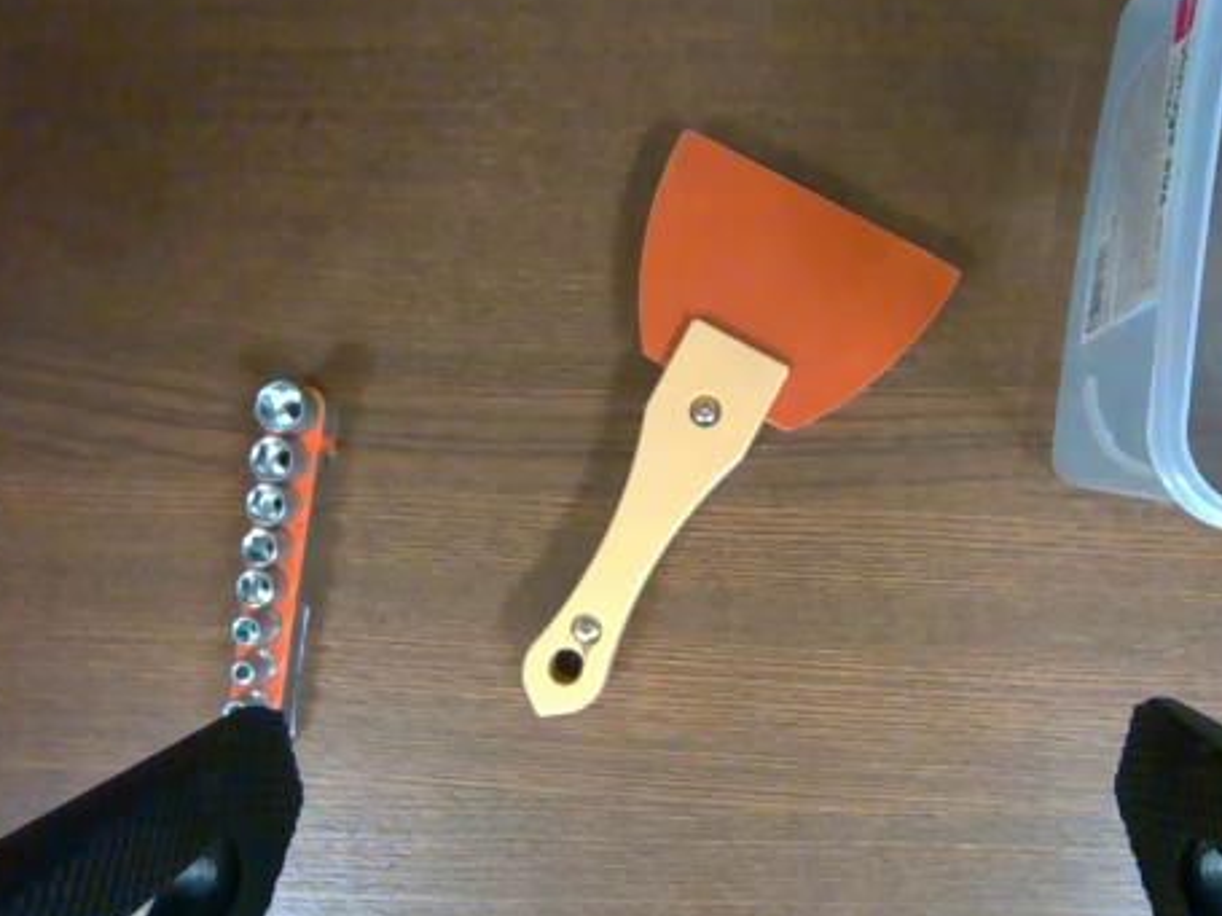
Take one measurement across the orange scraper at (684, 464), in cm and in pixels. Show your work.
Physical span ≈ 17.8 cm
Opposite edges: (555, 714), (823, 199)
Apparent span = sqrt((823 - 555)^2 + (714 - 199)^2) = 581 px
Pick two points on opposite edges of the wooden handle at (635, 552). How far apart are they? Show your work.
Physical span ≈ 12.5 cm
Opposite edges: (555, 714), (740, 344)
Apparent span = sqrt((740 - 555)^2 + (714 - 344)^2) = 414 px
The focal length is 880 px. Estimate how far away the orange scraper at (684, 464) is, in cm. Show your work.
Depth = focal length * physical span / apparent span = 880 * 17.8 / 581 = 27.0 cm
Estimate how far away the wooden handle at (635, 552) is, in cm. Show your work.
Depth = focal length * physical span / apparent span = 880 * 12.5 / 414 = 26.6 cm
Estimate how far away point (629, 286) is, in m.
0.287
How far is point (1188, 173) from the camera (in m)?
0.188
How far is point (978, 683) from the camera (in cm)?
27.4
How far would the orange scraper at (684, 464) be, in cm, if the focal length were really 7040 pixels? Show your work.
Depth = focal length * physical span / apparent span = 7040 * 17.8 / 581 = 215.7 cm
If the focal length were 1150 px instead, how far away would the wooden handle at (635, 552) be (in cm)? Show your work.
Depth = focal length * physical span / apparent span = 1150 * 12.5 / 414 = 34.7 cm
